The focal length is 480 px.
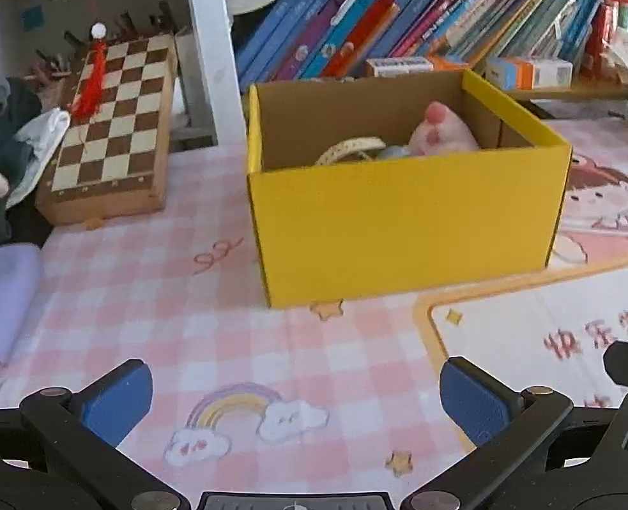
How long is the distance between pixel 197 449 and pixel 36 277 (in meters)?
0.226

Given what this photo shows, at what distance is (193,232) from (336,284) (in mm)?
178

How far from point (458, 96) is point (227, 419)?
15.87 inches

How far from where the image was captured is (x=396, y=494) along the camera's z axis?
0.240 m

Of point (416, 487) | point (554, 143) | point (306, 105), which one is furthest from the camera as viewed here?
point (306, 105)

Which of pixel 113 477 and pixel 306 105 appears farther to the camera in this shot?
pixel 306 105

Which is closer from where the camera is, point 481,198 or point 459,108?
point 481,198

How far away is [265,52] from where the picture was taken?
2.116ft

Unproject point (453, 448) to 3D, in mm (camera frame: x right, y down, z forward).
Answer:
(83, 115, 259)

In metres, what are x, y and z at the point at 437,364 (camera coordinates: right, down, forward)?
(0.084, 0.075, 0.311)

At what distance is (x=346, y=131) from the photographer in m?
0.501

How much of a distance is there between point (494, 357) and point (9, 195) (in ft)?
1.584

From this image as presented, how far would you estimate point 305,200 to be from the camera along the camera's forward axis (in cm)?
31.0

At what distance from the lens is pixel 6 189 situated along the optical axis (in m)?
0.408

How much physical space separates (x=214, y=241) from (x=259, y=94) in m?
0.158

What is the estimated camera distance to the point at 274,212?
1.029ft

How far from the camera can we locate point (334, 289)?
36.1cm

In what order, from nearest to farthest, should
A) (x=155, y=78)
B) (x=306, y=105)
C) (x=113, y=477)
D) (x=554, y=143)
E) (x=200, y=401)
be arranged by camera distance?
(x=113, y=477)
(x=200, y=401)
(x=554, y=143)
(x=306, y=105)
(x=155, y=78)

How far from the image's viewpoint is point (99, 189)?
1.524 feet

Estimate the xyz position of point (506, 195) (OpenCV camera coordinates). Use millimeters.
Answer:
(139, -42, 324)

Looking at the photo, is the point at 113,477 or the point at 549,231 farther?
the point at 549,231

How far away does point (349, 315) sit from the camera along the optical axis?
0.356 meters

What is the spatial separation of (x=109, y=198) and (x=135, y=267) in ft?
0.323
